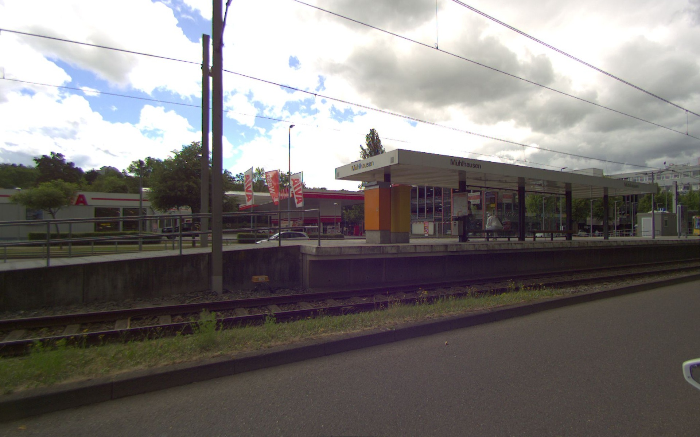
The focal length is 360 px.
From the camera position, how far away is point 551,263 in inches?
582

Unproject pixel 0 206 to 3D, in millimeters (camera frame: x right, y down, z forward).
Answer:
(-30030, -1203, 30653)

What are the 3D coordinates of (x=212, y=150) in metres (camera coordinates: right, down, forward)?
(-3.19, -1.55, 8.17)

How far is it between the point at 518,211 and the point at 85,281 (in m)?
15.9

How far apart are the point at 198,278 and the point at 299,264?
2.49m

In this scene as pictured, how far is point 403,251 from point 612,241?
11.9m

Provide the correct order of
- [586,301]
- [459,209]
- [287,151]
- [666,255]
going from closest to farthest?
[586,301], [459,209], [666,255], [287,151]

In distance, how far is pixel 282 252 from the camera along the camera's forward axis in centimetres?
947

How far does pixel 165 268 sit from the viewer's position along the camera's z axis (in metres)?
8.08

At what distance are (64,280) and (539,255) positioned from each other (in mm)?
15053

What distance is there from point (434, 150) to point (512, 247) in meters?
4.50

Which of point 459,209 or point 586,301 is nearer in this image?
point 586,301

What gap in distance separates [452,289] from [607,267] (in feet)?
28.5

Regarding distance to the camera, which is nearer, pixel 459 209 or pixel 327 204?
pixel 459 209

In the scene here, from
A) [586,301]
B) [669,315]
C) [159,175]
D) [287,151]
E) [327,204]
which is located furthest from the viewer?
[327,204]

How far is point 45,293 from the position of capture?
23.1 feet

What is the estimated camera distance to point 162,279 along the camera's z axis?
8055 mm

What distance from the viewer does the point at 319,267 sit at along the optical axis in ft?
31.3

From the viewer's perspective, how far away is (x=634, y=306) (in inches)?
259

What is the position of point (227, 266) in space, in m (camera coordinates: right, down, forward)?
(-3.05, 1.07, 8.75)

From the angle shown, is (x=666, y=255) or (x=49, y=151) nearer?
(x=666, y=255)

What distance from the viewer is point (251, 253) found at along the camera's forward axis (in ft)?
29.6

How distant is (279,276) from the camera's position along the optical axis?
935cm
